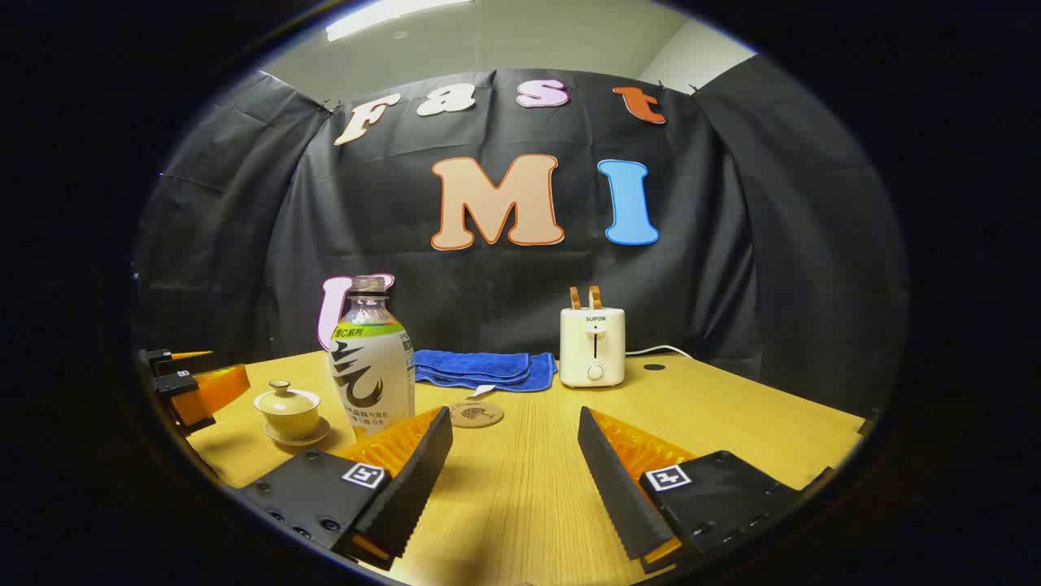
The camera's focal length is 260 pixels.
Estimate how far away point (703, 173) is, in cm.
55.7
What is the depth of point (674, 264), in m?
0.578
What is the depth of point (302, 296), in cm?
63.2
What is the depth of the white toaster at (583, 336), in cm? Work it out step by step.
Real span ≈ 12.2 cm
Edges: (560, 336), (625, 336)
Span in the image = 625 − 560 = 65 px
Depth = focal length × real span ÷ span in the image = 260 × 12.2 ÷ 65 = 48.8 cm
